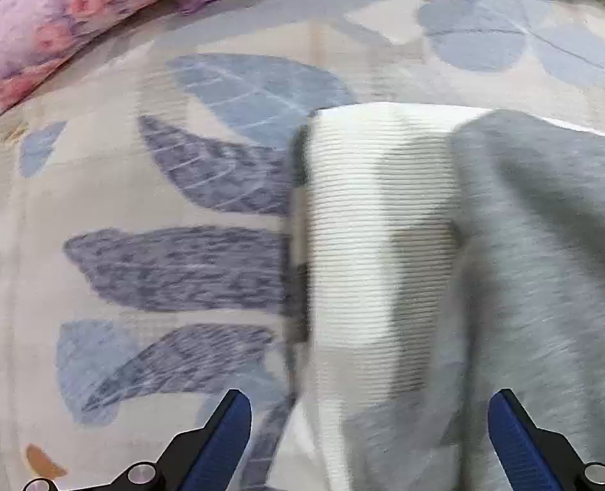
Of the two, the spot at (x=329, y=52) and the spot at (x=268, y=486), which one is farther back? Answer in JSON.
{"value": "spot at (x=329, y=52)"}
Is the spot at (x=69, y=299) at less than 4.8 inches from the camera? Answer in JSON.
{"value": false}
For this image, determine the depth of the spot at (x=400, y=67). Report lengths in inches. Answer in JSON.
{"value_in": 11.4}
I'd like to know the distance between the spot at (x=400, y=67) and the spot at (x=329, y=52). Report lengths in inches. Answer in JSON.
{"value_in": 2.3}
